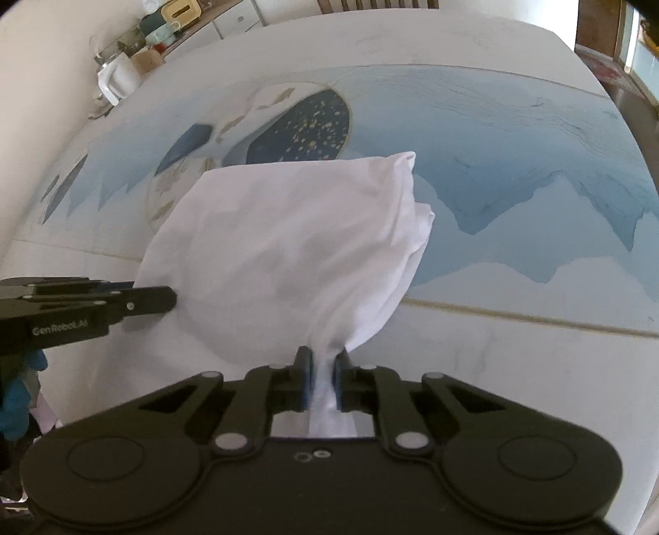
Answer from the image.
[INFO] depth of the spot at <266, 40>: 0.448 meters
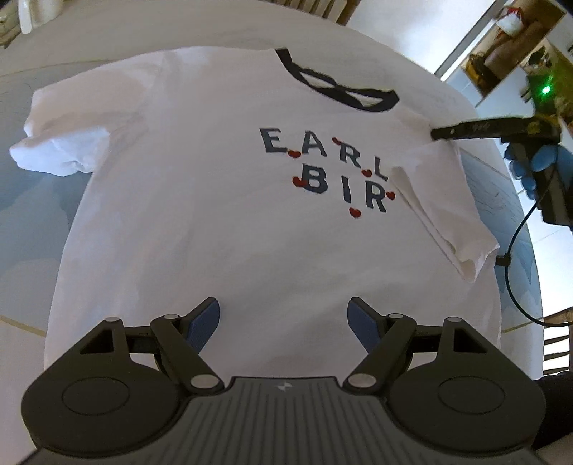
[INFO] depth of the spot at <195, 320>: 0.100 meters
